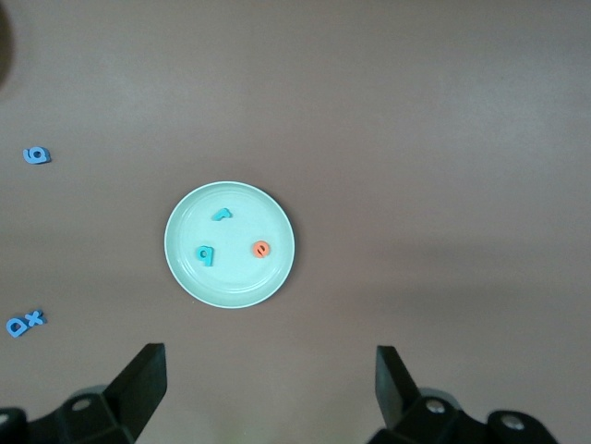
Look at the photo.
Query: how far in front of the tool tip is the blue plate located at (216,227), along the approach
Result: Roughly 0.401 m ahead of the tips.
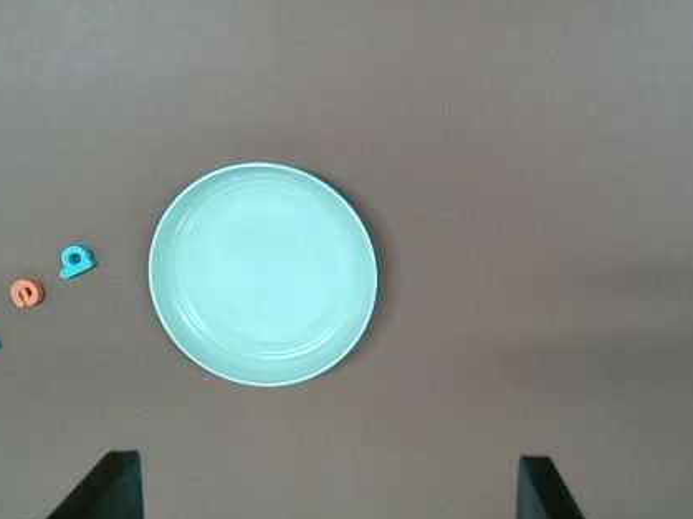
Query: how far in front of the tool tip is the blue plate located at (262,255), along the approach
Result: Roughly 0.411 m ahead of the tips.
